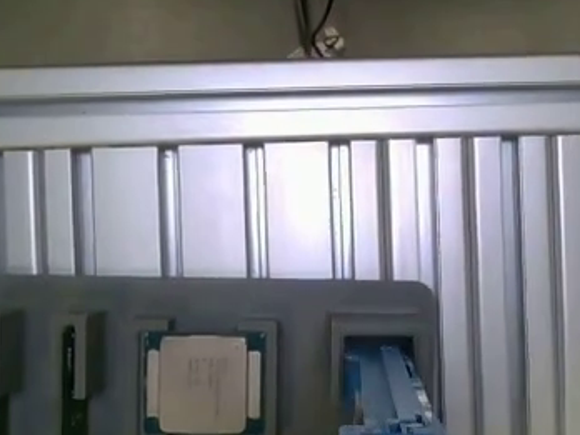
- Tell me how far into the scene point (172, 165) sits, measured from the camera. Use centimetres.
- Roughly 30.9 centimetres.
- i need the depth for point (549, 69)
Use centimetres.
- Roughly 30.0 centimetres.
- More than 20 centimetres between the camera and point (194, 410)? (yes/no)
- Yes.
- Camera-to-point (225, 244) range? Use centimetres.
- Roughly 30.4 centimetres.
- Depth estimate for point (209, 212), please. Use centimetres.
- Roughly 30.5 centimetres.
